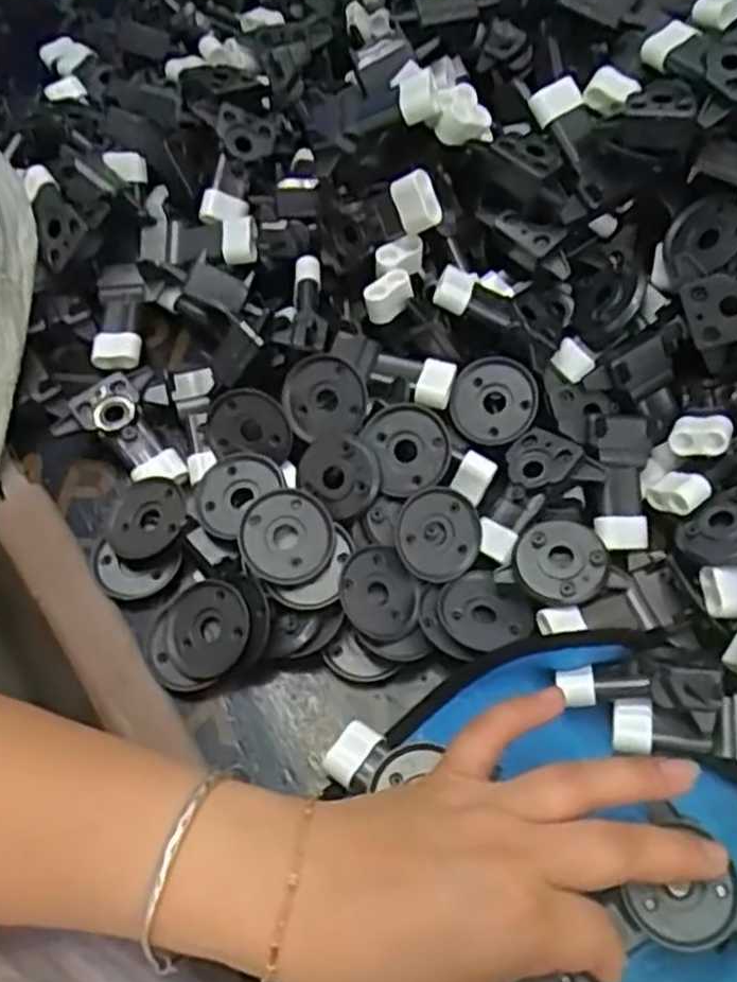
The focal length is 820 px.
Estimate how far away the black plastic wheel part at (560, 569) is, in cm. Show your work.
Opposite edges: (512, 564), (609, 564)
Real size ≈ 4.3 cm
Size in pixels = 609 − 512 = 97 px
Depth = focal length × real size ÷ size in pixels = 820 × 4.3 ÷ 97 = 36.4 cm
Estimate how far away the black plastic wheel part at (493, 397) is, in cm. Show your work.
Opposite edges: (495, 357), (495, 448)
Real size ≈ 4.4 cm
Size in pixels = 448 − 357 = 91 px
Depth = focal length × real size ÷ size in pixels = 820 × 4.4 ÷ 91 = 39.6 cm
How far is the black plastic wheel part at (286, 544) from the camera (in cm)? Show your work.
Opposite edges: (288, 488), (288, 588)
Real size ≈ 4.5 cm
Size in pixels = 588 − 488 = 100 px
Depth = focal length × real size ÷ size in pixels = 820 × 4.5 ÷ 100 = 36.9 cm
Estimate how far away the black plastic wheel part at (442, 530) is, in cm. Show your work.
Opposite edges: (437, 487), (437, 584)
Real size ≈ 4.5 cm
Size in pixels = 584 − 487 = 97 px
Depth = focal length × real size ÷ size in pixels = 820 × 4.5 ÷ 97 = 38.0 cm
